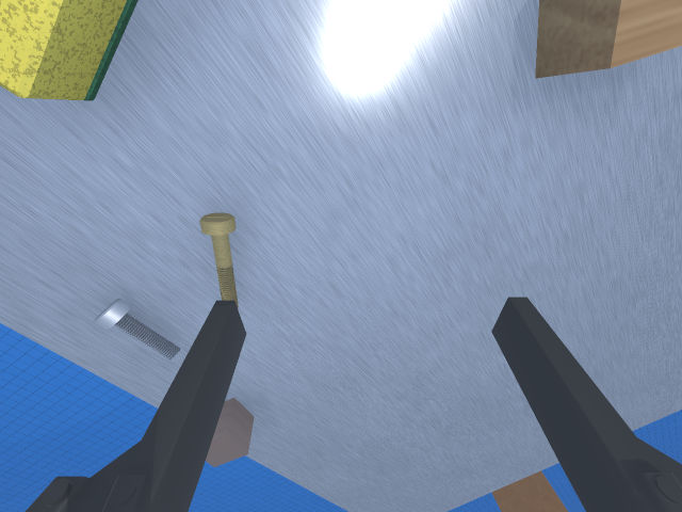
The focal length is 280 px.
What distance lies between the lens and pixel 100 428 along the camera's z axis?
1301mm

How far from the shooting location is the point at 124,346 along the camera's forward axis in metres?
0.208

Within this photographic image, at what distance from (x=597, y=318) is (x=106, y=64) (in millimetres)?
392

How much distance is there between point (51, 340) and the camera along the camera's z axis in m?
0.199

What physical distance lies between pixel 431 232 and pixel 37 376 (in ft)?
5.429

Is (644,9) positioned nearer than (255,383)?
Yes

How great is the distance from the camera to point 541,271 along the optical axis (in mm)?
221

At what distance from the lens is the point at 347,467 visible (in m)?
0.323

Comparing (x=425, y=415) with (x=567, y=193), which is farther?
(x=425, y=415)

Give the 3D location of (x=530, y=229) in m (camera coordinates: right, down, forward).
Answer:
(0.137, -0.019, 0.202)

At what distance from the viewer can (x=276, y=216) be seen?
0.176m

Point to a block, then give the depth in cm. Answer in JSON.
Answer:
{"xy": [230, 434], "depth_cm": 22.4}

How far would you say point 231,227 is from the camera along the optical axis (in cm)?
16.2

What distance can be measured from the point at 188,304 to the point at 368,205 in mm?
143

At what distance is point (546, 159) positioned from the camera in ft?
0.588

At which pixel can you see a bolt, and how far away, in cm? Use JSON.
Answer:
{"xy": [222, 251], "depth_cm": 16.7}

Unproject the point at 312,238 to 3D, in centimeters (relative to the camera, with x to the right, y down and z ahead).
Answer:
(-1.9, -1.2, 18.6)

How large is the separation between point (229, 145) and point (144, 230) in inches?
2.98

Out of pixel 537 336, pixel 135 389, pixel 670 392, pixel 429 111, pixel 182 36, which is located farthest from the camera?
pixel 670 392
